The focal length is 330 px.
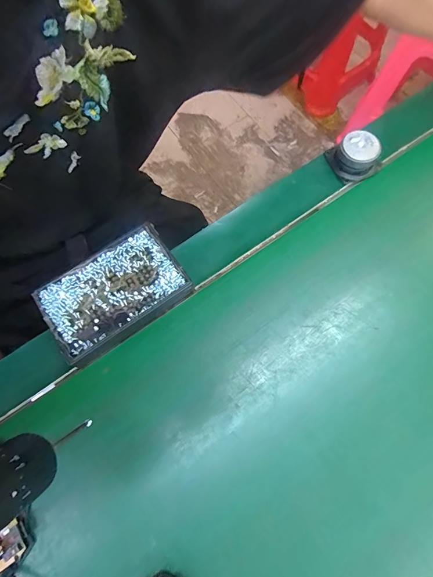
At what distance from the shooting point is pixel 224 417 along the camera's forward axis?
0.312 meters

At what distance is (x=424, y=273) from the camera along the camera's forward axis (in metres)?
0.588

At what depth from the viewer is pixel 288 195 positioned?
389 mm

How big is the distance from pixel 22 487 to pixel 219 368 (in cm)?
19.8

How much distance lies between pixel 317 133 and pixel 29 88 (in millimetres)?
1305

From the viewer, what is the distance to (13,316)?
425 mm

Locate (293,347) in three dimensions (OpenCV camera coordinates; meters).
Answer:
(0.077, 0.059, 0.331)

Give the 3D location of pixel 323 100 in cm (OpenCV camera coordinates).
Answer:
(41.6, -72.9, 128.9)

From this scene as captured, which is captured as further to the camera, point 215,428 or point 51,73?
point 215,428

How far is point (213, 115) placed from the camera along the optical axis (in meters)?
1.328

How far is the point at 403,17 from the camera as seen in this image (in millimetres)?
323

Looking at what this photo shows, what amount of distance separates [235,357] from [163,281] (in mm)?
106

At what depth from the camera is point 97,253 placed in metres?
0.353

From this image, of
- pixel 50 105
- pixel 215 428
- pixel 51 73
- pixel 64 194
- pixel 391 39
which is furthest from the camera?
pixel 391 39

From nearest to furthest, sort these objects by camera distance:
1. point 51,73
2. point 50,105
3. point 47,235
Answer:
point 51,73 < point 50,105 < point 47,235

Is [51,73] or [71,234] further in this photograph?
[71,234]

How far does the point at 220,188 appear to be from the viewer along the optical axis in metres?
1.236

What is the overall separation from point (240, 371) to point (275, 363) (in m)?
0.036

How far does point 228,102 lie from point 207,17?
4.047 feet

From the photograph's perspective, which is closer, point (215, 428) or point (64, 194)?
point (215, 428)

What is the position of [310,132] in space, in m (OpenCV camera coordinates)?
(0.372, -0.621, 1.319)

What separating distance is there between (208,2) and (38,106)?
142 mm

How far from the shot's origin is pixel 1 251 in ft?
1.221
